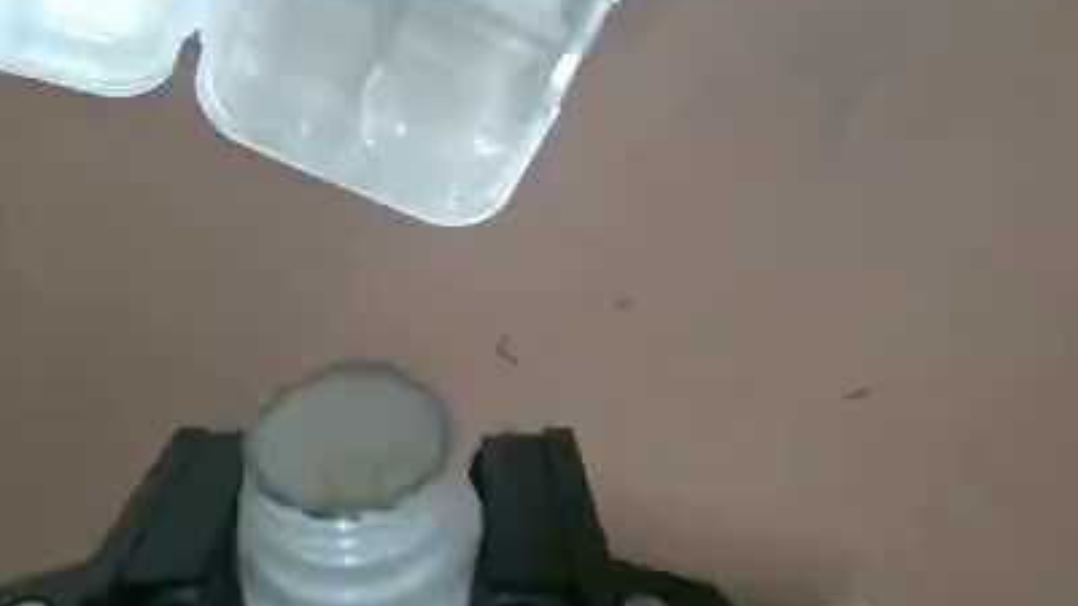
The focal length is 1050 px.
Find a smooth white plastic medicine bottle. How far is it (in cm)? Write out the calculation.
Location: (349, 585)
Endpoints: (243, 593), (476, 567)
Apparent size = √((476 - 243)² + (593 - 567)²) = 234 px
Actual size ≈ 2.6 cm
Distance = focal length × actual size / apparent size = 1050 × 2.6 / 234 = 11.7 cm
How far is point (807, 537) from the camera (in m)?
0.35
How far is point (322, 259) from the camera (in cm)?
28.2
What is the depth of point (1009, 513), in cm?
33.2
